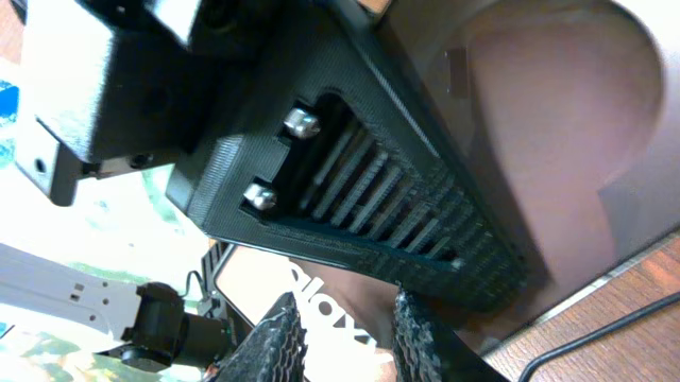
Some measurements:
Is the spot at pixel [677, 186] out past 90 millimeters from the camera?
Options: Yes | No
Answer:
No
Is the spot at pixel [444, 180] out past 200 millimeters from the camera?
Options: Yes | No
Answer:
No
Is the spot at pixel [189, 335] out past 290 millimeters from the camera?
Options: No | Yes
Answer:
Yes
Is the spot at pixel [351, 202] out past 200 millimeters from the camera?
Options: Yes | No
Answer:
No
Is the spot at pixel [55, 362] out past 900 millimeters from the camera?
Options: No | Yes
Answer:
Yes
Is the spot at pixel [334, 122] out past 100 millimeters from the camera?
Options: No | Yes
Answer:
No
